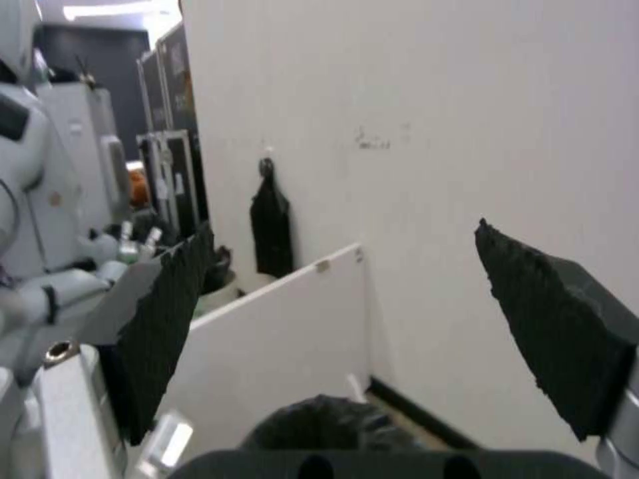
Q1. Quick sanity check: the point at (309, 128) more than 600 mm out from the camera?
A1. Yes

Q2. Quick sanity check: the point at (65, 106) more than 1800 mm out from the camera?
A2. Yes

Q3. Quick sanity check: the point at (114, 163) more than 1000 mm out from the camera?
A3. Yes

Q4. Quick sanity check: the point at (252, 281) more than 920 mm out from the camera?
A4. Yes

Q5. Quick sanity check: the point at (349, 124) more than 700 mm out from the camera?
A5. Yes

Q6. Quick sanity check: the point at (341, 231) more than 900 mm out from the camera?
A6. Yes

